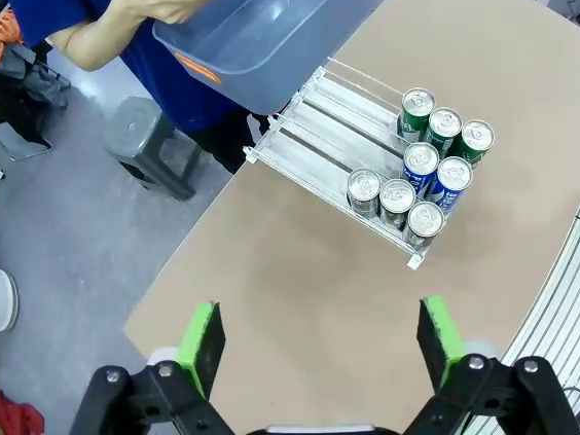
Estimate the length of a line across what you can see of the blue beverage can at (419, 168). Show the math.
Actual size: about 4.7 cm
Edge pixels: (403, 164), (435, 172)
Size in pixels = sqrt((435 - 403)^2 + (172 - 164)^2) = 33 px
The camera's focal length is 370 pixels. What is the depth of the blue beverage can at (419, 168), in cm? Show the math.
Depth = focal length * actual size / size in pixels = 370 * 4.7 / 33 = 52.7 cm
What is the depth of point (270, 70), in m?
0.376
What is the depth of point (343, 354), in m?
0.581
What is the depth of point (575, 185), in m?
0.608
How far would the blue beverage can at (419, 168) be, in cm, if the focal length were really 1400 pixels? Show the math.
Depth = focal length * actual size / size in pixels = 1400 * 4.7 / 33 = 199.4 cm
